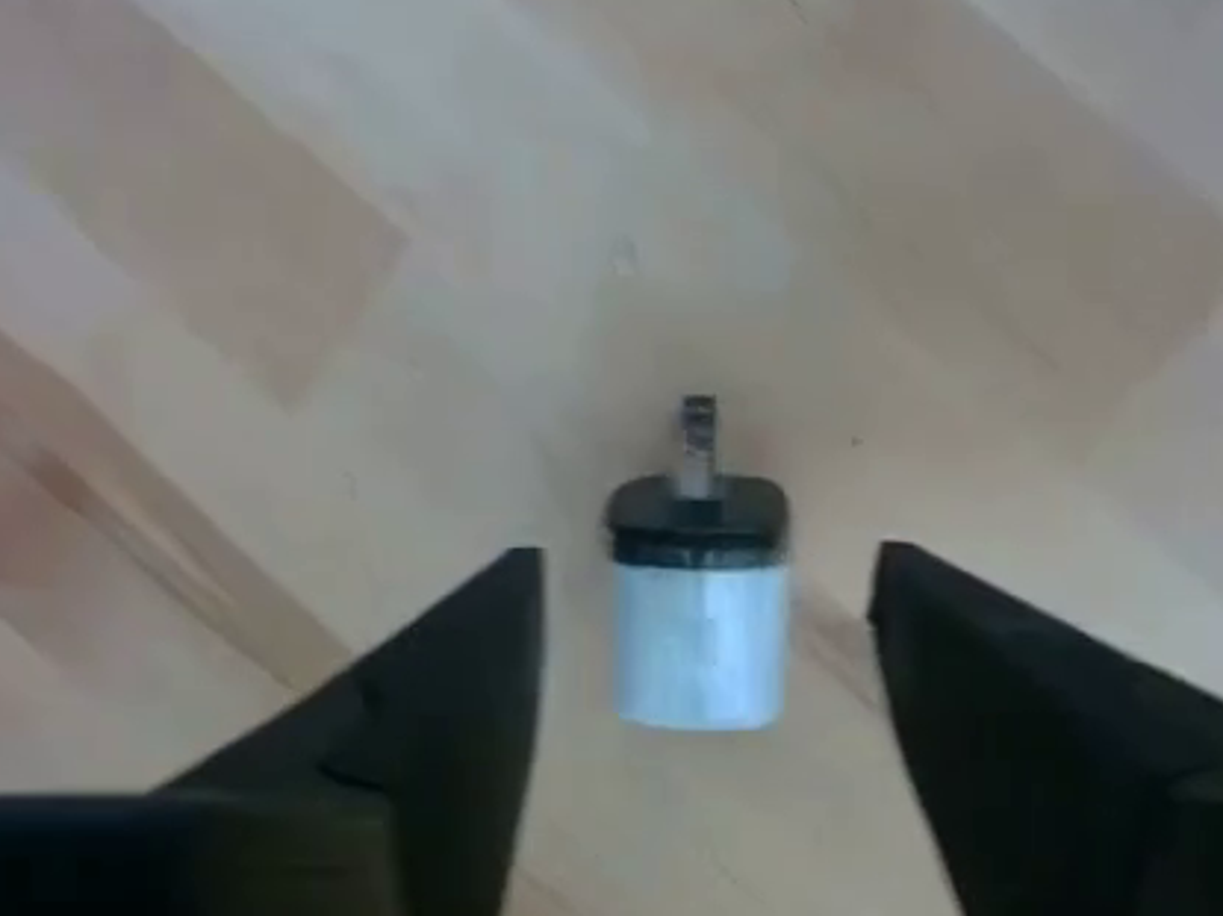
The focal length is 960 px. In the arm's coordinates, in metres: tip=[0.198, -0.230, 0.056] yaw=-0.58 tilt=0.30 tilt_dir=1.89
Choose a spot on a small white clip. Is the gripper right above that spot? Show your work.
Small white clip: at (696, 614)
Spot straight below the gripper: (774, 514)
Gap right in the image ≈ -0.009 m
Gap up in the image ≈ -0.013 m
Image right, in the arm's axes = (cos(yaw), sin(yaw)) = (cos(-0.58), sin(-0.58)) = (0.836, -0.548)
Image up, in the arm's axes = (-sin(yaw), cos(yaw)) = (0.548, 0.836)
Move = gap right × image right + gap up × image up = -0.009 × (0.836, -0.548) + (-0.013) × (0.548, 0.836) = (-0.015, -0.006) m
Target = tip + move = (0.198, -0.230) + (-0.015, -0.006) = (0.183, -0.236) m
Length of the move = √((-0.015)² + (-0.006)²) = 0.016 m
Lined up (within 0.02 m)? 0.016 < 0.02, so yes
